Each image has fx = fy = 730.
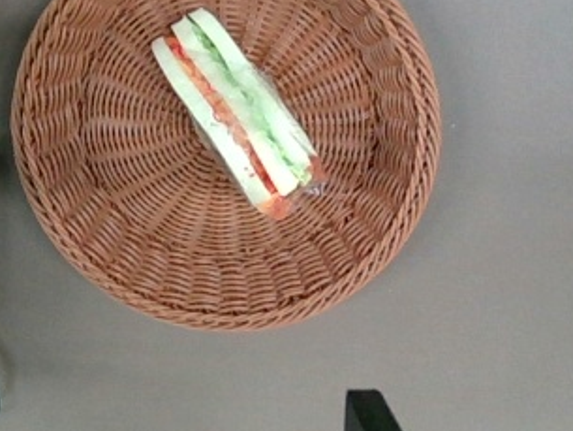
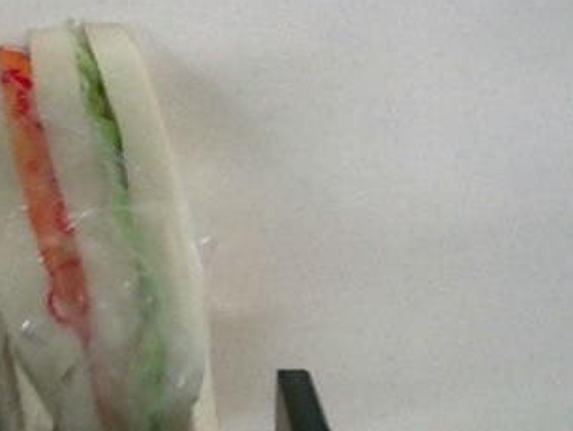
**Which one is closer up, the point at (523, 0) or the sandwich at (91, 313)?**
The sandwich at (91, 313).

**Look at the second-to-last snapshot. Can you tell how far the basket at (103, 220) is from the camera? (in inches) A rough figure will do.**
22 in.

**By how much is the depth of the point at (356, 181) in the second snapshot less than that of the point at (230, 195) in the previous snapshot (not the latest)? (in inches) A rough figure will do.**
13 in.

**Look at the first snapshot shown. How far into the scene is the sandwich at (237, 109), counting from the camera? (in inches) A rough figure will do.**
18 in.

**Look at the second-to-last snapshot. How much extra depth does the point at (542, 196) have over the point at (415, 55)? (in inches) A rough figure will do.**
4 in.

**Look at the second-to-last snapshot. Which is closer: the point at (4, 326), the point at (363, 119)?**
The point at (363, 119).

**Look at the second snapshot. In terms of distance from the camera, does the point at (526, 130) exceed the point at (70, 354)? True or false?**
True.

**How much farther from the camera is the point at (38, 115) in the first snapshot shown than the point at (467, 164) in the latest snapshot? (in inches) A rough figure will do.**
11 in.

